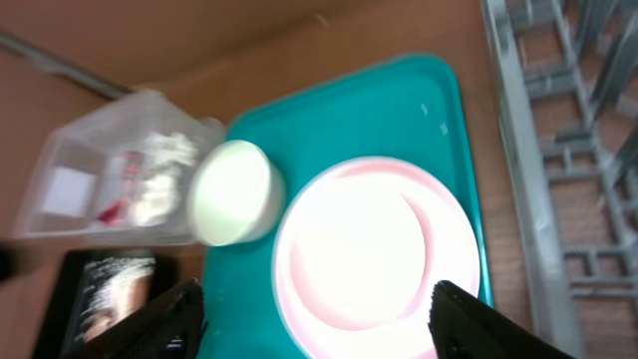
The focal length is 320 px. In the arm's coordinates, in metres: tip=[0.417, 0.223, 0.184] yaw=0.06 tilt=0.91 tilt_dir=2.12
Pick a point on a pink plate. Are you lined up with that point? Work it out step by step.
Pink plate: pixel (395, 338)
Where the gripper would land if lowered straight down: (443, 295)
Gap right in the picture ≈ -0.040 m
Gap up in the picture ≈ -0.033 m
Picture right, in the arm's axes = (cos(yaw), sin(yaw)) = (cos(0.06), sin(0.06)) = (0.998, 0.060)
Picture up, in the arm's axes = (-sin(yaw), cos(yaw)) = (-0.060, 0.998)
Move = gap right × picture right + gap up × picture up = -0.040 × (0.998, 0.060) + (-0.033) × (-0.060, 0.998) = (-0.038, -0.035) m
Goal = tip + move = (0.417, 0.223) + (-0.038, -0.035) = (0.379, 0.188) m
Distance to move = √((-0.038)² + (-0.035)²) = 0.052 m
Lined up (within 0.02 m)? 0.052 ≥ 0.02, so no
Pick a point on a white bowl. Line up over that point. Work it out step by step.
White bowl: pixel (235, 195)
Where the gripper would land if lowered straight down: (443, 295)
Gap right in the picture ≈ -0.214 m
Gap up in the picture ≈ 0.106 m
Picture right, in the arm's axes = (cos(yaw), sin(yaw)) = (cos(0.06), sin(0.06)) = (0.998, 0.060)
Picture up, in the arm's axes = (-sin(yaw), cos(yaw)) = (-0.060, 0.998)
Move = gap right × picture right + gap up × picture up = -0.214 × (0.998, 0.060) + 0.106 × (-0.060, 0.998) = (-0.220, 0.093) m
Goal = tip + move = (0.417, 0.223) + (-0.220, 0.093) = (0.197, 0.316) m
Distance to move = √((-0.220)² + 0.093²) = 0.239 m
Lined up before moving (within 0.02 m)? 0.239 ≥ 0.02, so no
